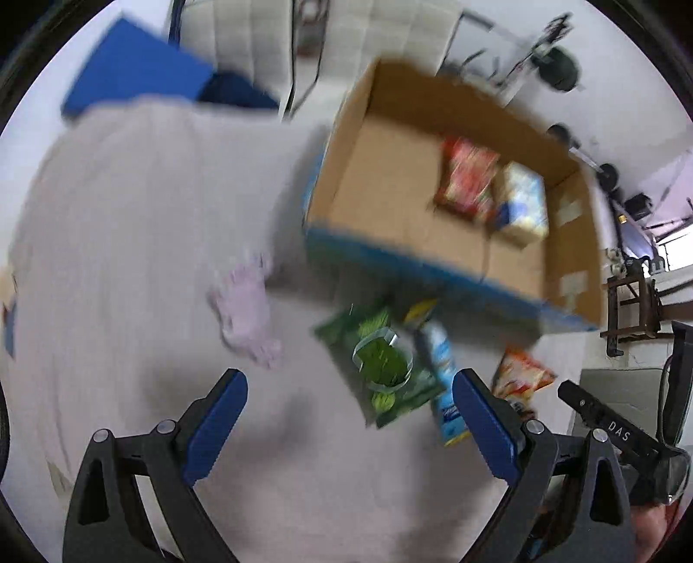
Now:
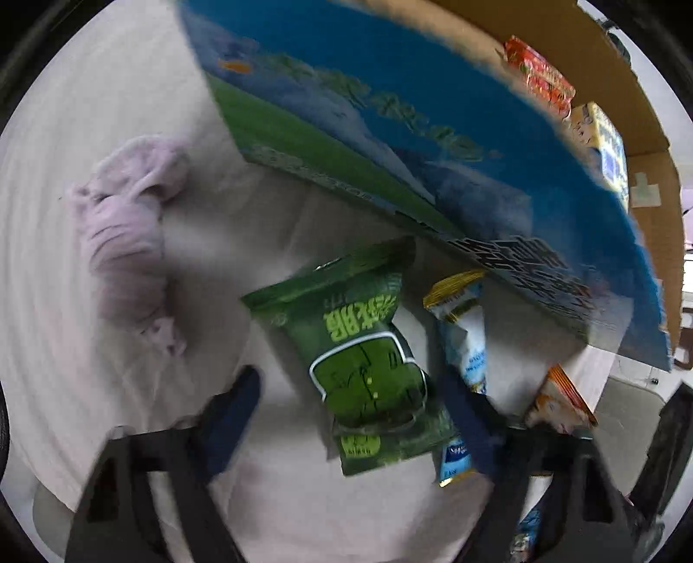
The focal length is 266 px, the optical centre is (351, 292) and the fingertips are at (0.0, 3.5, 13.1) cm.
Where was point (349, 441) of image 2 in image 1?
[377, 400]
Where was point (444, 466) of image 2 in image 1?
[444, 425]
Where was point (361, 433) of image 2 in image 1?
[384, 392]
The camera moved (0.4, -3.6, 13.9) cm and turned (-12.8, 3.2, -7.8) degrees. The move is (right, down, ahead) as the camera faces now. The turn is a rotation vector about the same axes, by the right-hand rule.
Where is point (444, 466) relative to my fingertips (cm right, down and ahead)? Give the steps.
Same point in image 1: (444, 425)
Lens distortion: too large to triangulate
Depth ≈ 15.2 cm
Right of the camera ≈ 6.7 cm
Down from the camera ≈ 12.5 cm
Offset = (right, down, depth) − fingertips = (6.7, 12.5, 15.2) − (0.0, 3.5, 13.1) = (6.7, 9.0, 2.1) cm
Between the fingers? no
